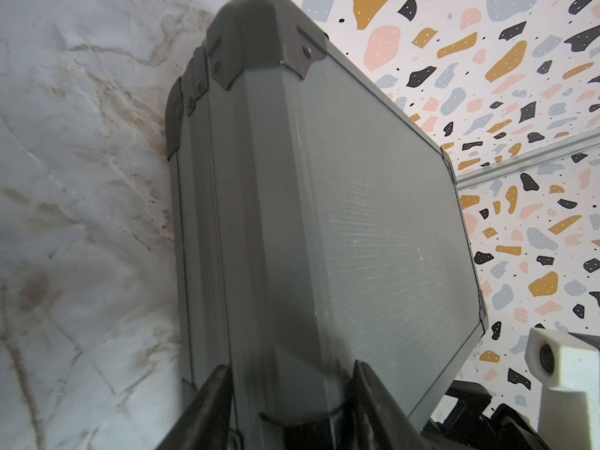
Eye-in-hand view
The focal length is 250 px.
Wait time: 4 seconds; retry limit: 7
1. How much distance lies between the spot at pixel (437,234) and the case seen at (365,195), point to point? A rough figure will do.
Around 0.11 m, point to point.
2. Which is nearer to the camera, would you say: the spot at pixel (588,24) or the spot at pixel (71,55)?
The spot at pixel (71,55) sits closer.
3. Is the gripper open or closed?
Partly open
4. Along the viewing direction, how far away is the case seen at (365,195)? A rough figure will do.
Approximately 0.13 m.
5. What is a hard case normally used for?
Storing and carrying things safely
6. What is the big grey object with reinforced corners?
It is a hard-sided carrying case.
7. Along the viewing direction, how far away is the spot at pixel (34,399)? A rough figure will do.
Close to 0.10 m.
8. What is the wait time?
The wait time is 4 seconds.
